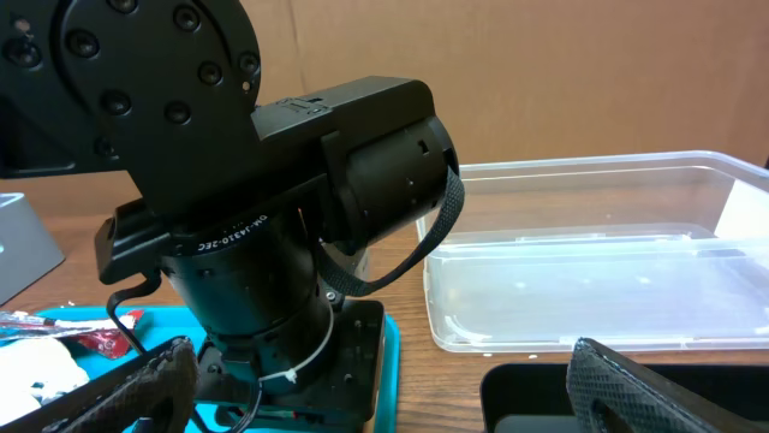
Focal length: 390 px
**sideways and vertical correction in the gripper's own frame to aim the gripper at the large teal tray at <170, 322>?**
Left by 218 millimeters, down by 195 millimeters.

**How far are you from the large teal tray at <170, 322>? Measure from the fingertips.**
380 millimeters.

